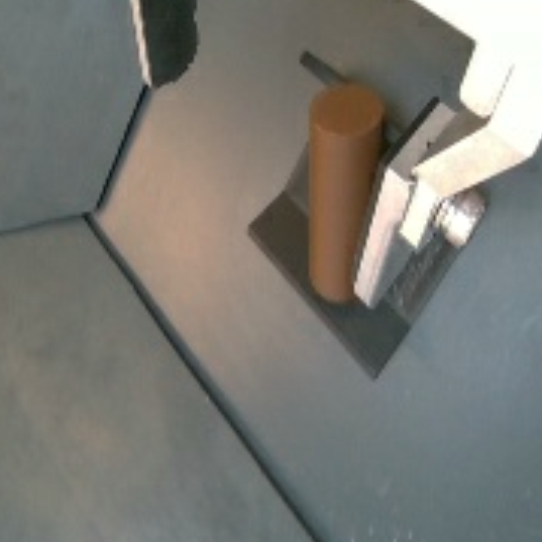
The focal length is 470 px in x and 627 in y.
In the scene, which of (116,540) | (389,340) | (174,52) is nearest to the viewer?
(174,52)

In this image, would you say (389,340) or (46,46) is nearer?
(389,340)

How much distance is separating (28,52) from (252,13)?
0.641 feet

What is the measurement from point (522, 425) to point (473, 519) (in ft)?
0.195

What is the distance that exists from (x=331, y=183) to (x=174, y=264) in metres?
0.202

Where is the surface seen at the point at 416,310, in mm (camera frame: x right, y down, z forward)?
(98, 20, 329)

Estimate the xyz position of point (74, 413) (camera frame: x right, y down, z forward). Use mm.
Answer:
(-168, 91, 395)

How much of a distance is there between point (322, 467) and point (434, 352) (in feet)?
0.368

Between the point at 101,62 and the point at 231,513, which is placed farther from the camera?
the point at 101,62

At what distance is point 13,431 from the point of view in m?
0.386

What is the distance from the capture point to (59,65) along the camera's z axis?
0.396 metres

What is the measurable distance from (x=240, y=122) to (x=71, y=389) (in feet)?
0.739

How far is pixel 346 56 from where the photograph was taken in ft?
1.124

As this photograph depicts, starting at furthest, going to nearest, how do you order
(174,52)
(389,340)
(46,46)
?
(46,46) > (389,340) > (174,52)

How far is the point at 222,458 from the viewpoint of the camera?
0.391m

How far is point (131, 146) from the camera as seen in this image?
43.7 cm

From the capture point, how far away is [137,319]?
42.9cm

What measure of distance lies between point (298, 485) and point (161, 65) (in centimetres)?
30.1

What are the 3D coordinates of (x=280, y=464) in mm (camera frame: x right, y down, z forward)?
(7, 119, 394)

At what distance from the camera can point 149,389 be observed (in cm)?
40.7

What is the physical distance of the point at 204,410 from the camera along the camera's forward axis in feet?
1.322

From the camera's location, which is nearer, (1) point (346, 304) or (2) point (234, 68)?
(1) point (346, 304)

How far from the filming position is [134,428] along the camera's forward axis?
1.294ft
